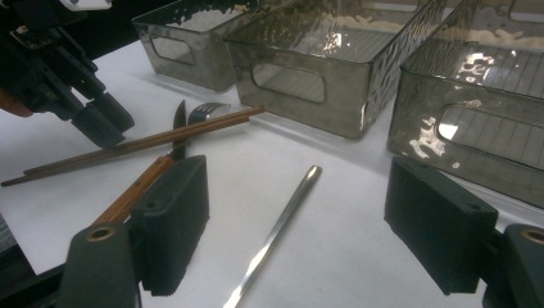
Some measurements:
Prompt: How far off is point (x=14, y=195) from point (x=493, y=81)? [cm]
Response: Around 49.8 centimetres.

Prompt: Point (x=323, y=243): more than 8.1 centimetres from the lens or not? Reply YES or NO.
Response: YES.

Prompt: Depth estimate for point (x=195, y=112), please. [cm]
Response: Around 29.7 centimetres.

